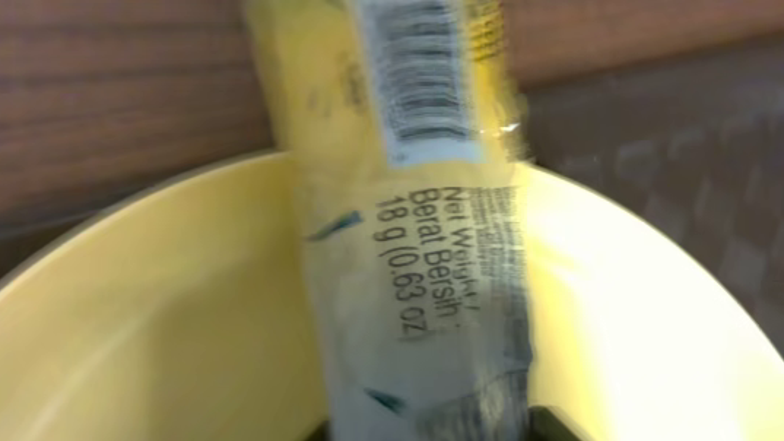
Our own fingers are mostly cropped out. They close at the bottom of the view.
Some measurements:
<question>Should the jaws be shifted right to match up with the yellow plate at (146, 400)? (Y/N)</question>
<answer>N</answer>
